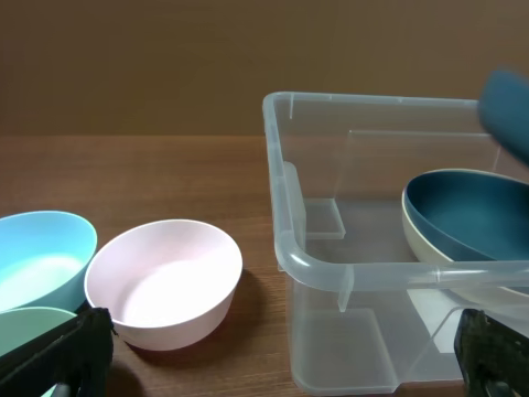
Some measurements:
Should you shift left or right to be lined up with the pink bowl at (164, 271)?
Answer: left
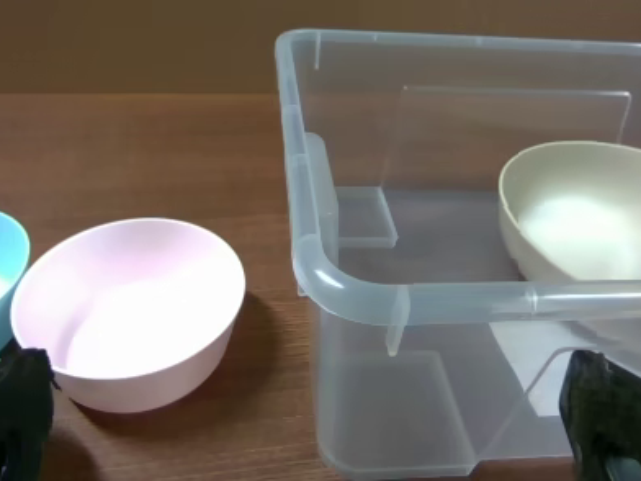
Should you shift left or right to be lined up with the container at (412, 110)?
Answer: right
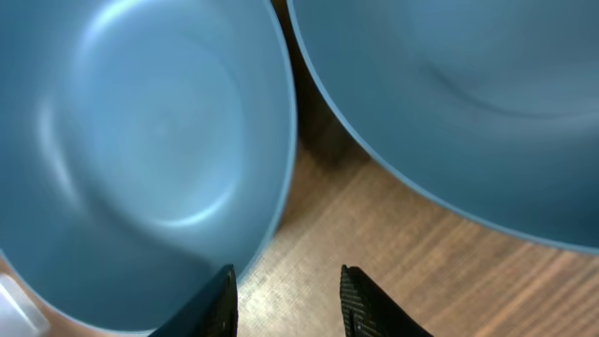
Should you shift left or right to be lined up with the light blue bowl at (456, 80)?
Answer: right
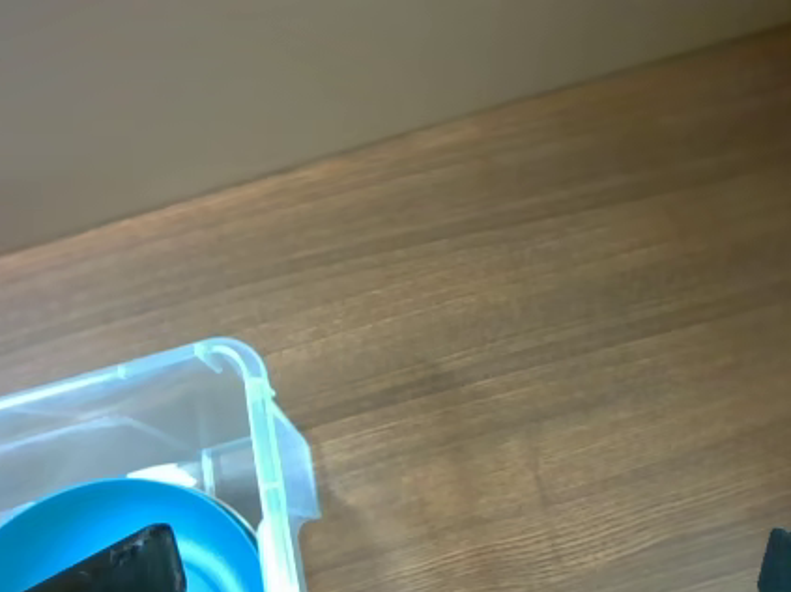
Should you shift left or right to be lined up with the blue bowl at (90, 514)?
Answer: left
